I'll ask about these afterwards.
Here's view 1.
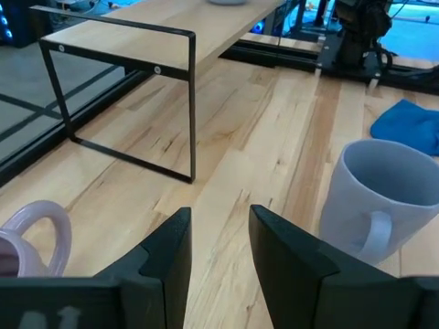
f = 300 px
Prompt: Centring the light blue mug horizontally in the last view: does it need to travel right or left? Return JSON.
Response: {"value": "left"}

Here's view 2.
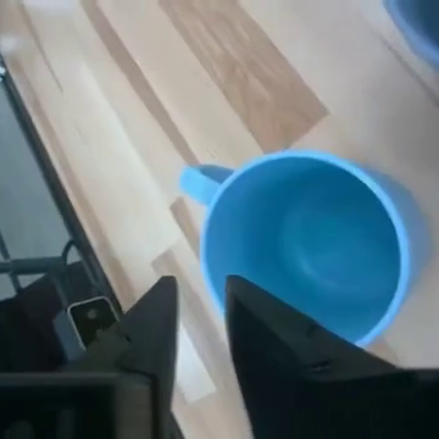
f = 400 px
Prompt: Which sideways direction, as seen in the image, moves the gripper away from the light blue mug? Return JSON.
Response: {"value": "left"}

